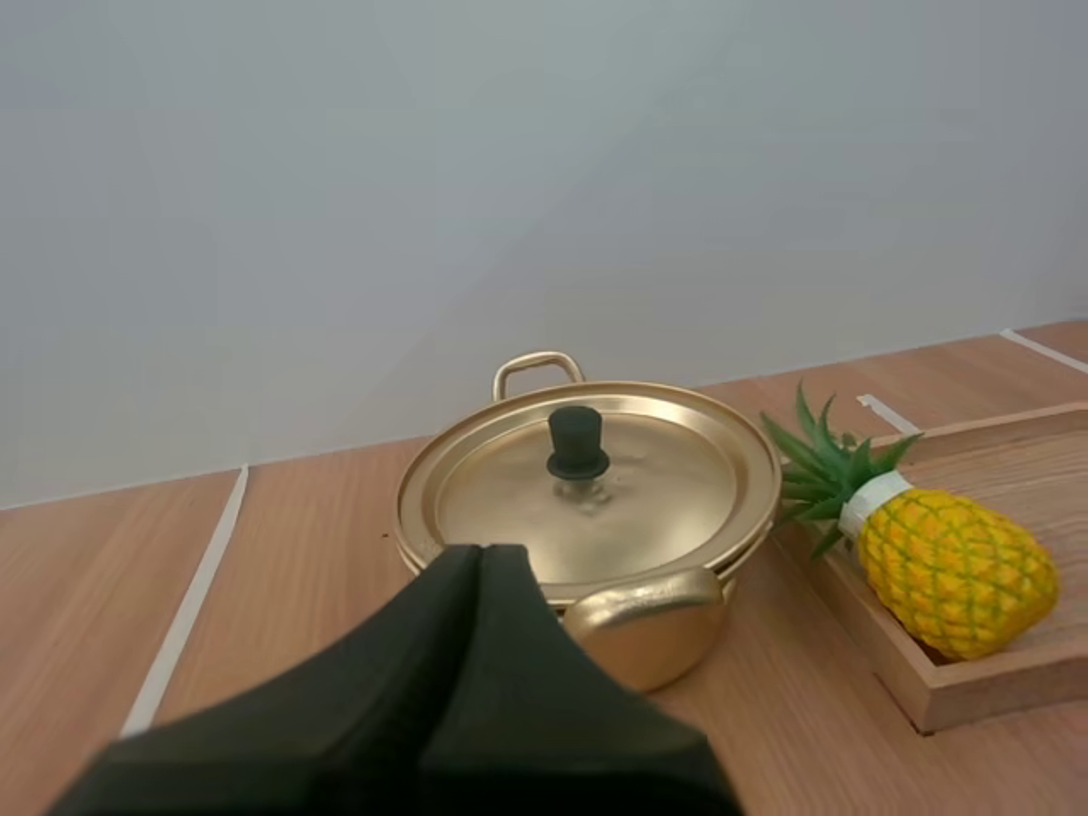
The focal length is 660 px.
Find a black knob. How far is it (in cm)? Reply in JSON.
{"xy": [580, 459], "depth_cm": 28.5}
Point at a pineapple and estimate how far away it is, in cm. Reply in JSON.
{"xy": [957, 570], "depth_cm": 23.9}
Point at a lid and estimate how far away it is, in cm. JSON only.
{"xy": [621, 480], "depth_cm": 28.4}
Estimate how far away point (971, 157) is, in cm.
48.1
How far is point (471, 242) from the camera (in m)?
0.44
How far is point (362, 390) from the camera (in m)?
0.48
